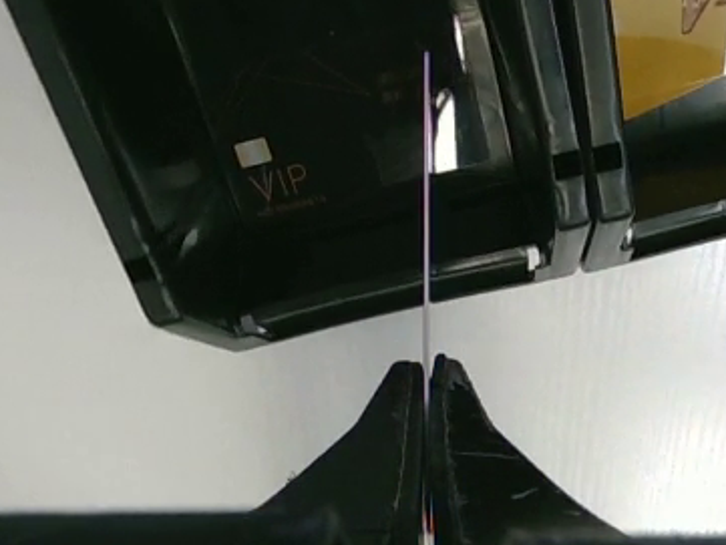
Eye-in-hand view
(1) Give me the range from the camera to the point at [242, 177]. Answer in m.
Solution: Close to 0.274 metres.
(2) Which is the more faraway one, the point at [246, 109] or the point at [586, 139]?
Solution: the point at [246, 109]
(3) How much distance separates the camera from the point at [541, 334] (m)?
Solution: Roughly 0.301 metres.
